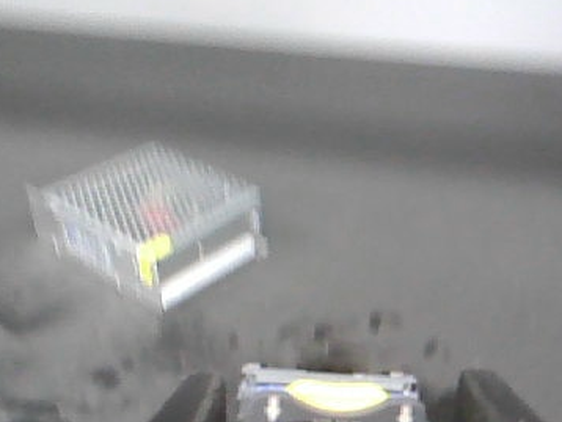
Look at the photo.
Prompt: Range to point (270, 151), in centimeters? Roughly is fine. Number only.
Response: 70

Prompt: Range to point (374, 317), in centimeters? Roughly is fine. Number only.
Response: 48

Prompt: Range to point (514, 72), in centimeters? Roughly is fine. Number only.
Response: 87

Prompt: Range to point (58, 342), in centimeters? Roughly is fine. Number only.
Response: 47

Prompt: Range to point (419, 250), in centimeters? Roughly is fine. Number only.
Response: 55

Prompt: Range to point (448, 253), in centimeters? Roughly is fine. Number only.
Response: 55

